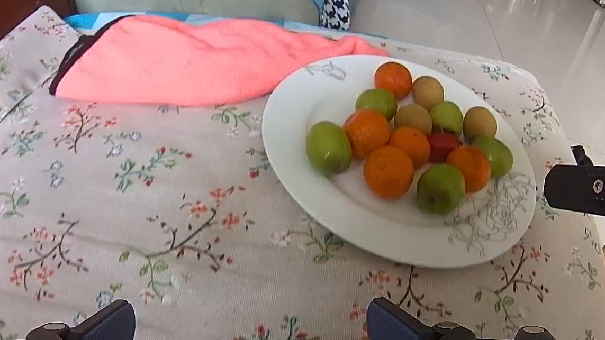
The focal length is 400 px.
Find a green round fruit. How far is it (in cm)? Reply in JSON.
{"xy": [326, 145], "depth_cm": 23.4}
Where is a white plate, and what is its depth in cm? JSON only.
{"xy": [494, 217], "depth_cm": 22.7}
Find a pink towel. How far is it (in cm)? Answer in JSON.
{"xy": [150, 59], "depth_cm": 30.8}
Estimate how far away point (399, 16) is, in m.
1.114
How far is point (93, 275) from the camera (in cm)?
21.4
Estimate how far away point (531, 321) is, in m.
0.193
